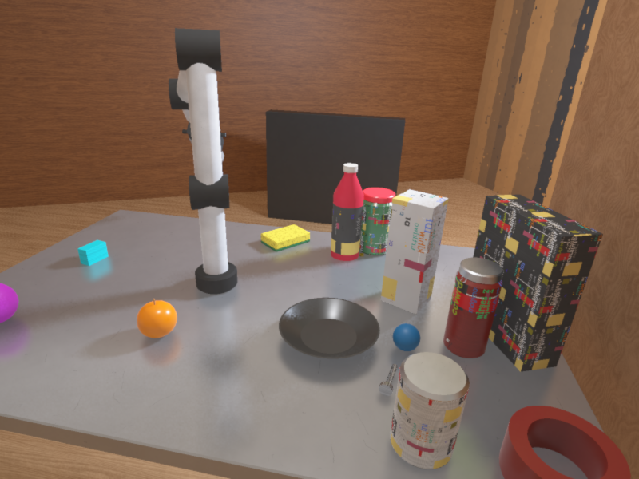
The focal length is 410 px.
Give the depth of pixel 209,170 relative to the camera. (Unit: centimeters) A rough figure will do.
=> 69 centimeters.
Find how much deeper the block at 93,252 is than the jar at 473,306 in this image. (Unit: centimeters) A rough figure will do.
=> 27 centimeters.
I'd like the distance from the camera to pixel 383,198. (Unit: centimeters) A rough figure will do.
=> 89 centimeters.
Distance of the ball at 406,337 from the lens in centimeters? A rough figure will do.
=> 62 centimeters.
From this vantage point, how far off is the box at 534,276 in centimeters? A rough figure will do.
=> 57 centimeters.
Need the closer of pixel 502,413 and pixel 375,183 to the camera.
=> Pixel 502,413.
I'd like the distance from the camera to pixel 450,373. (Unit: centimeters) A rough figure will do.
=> 44 centimeters.
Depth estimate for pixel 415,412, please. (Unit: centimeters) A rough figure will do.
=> 43 centimeters.
